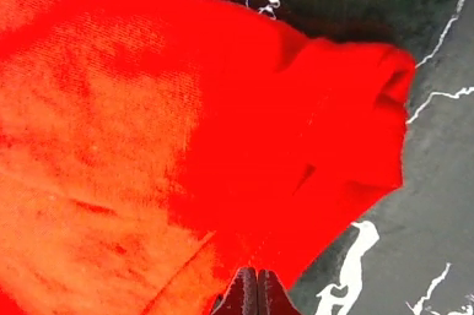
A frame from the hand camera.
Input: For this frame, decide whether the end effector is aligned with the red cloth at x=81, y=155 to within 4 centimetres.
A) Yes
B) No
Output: B)
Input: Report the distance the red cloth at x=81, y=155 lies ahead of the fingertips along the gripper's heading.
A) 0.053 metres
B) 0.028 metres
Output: B)
